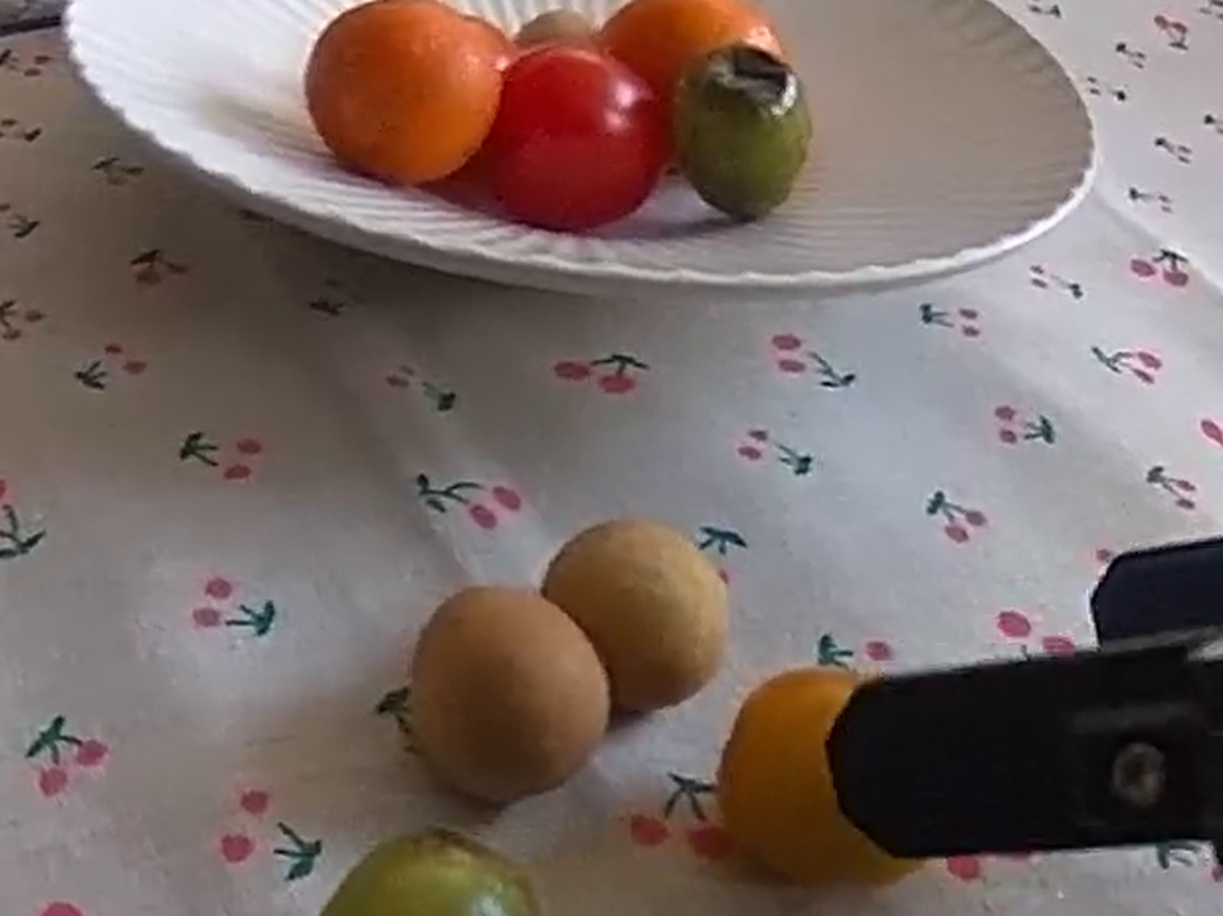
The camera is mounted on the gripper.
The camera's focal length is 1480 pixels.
In distance from the camera, the ribbed white ceramic plate @ x=952, y=141 compared with the small brown fruit @ x=501, y=677 is farther.
For the small brown fruit @ x=501, y=677 to get to the ribbed white ceramic plate @ x=952, y=141, it must be dragged across the image to the right.
In the camera's frame, moving the small brown fruit @ x=501, y=677 to where the red tomato @ x=578, y=141 is takes 2.0 cm to the right, 10.2 cm up and 8.4 cm forward.
The way the ribbed white ceramic plate @ x=952, y=141 must go, vertically in the frame, to land at the small brown fruit @ x=501, y=677 is down.
